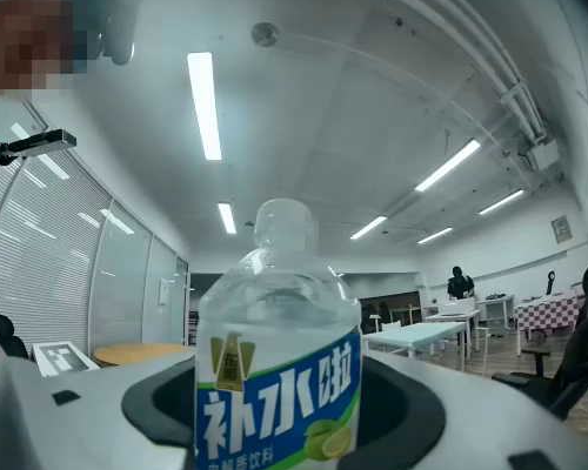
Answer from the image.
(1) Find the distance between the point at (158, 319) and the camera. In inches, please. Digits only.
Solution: 96.3
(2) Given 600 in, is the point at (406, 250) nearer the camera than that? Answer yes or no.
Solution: yes
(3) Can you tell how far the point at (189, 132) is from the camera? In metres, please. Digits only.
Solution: 2.358
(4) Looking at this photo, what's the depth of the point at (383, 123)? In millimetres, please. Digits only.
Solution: 2562
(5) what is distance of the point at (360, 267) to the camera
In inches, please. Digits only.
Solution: 222.8
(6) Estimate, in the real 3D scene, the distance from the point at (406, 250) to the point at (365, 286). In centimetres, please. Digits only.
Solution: 227.6
